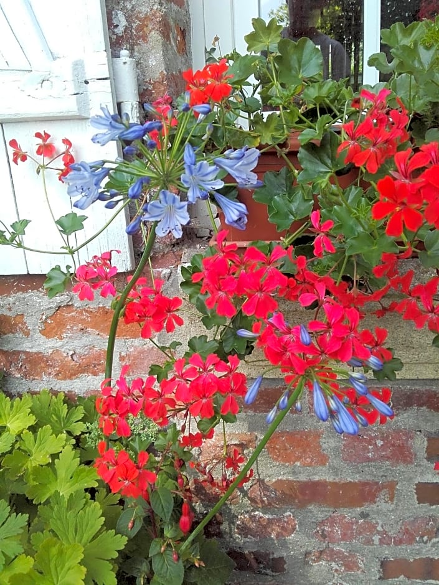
Check whether the red flower cluster at (374, 131) lies at a greater depth than the light green leaf at (61, 477). Return a boolean. Answer: False
quick check: the terracotta flower pot or the green flower stem at (245, 468) closer to cam? Tell me briefly. Answer: It looks like the green flower stem is nearer.
How much distance separates the camera from the red brick at (320, 493), in m? Tell me briefly. Answer: It's 1.056 m away.
The red flower cluster at (374, 131) is how far from the green flower stem at (245, 468), in m? Tell me briefly. Answer: Roughly 0.421 m in a straight line.
